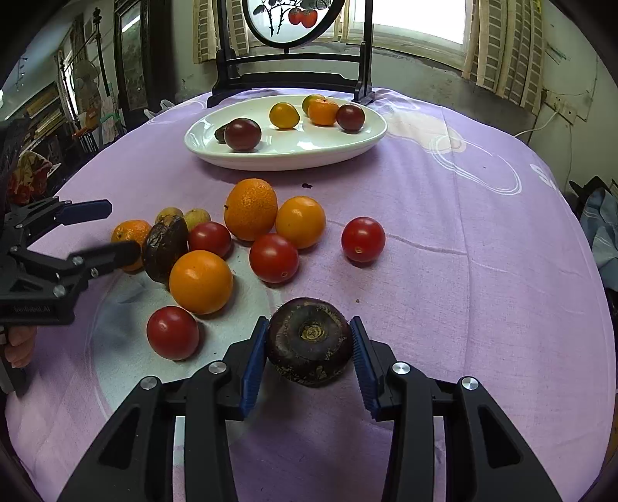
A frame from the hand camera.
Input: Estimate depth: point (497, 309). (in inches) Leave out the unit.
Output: 5.1
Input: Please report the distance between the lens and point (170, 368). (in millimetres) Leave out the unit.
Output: 112
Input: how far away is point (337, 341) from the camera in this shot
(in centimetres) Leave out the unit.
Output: 10.1
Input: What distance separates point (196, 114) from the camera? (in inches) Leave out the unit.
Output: 15.1
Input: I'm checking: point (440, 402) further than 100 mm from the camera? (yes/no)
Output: No.
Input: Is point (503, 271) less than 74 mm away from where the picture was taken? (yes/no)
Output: No.
